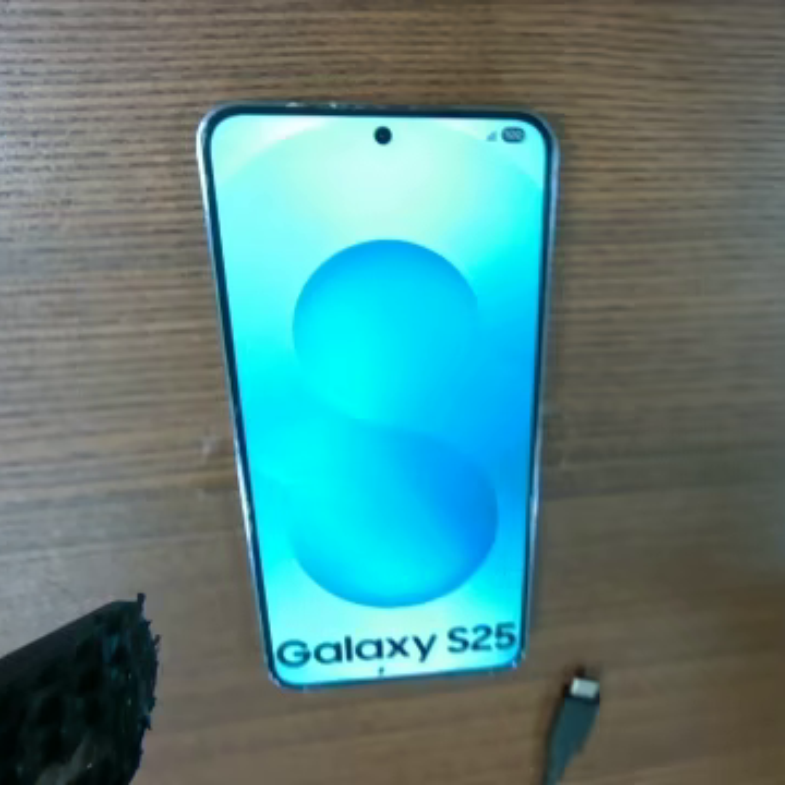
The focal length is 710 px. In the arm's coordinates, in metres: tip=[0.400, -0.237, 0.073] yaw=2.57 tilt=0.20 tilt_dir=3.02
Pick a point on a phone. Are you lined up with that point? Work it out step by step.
Phone: pixel (380, 206)
Spot straight below the gripper: (434, 421)
Gap right in the image ≈ -0.011 m
Gap up in the image ≈ 0.050 m
Image right, in the arm's axes = (cos(yaw), sin(yaw)) = (cos(2.57), sin(2.57)) = (-0.841, 0.541)
Image up, in the arm's axes = (-sin(yaw), cos(yaw)) = (-0.541, -0.841)
Move = gap right * image right + gap up * image up = -0.011 * (-0.841, 0.541) + 0.050 * (-0.541, -0.841) = (-0.018, -0.048) m
New position = tip + move = (0.400, -0.237) + (-0.018, -0.048) = (0.382, -0.285) m
Length of the move = sqrt((-0.018)^2 + (-0.048)^2) = 0.051 m
Lined up (within 0.02 m)? 0.051 >= 0.02, so no
